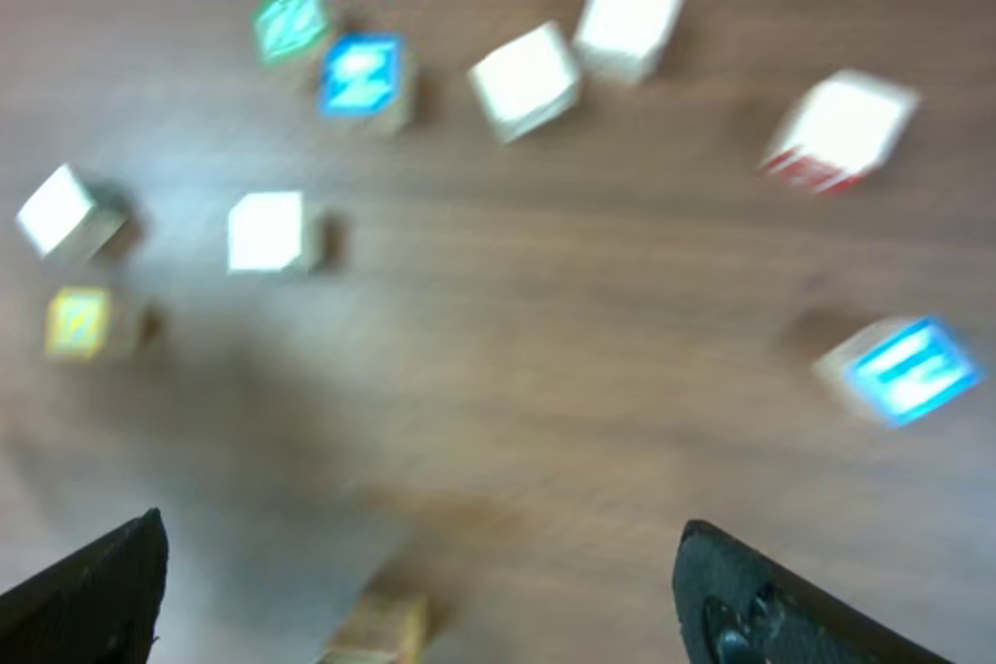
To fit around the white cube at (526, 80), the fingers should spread 1.4 in.
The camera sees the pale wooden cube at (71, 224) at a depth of 11.9 in.
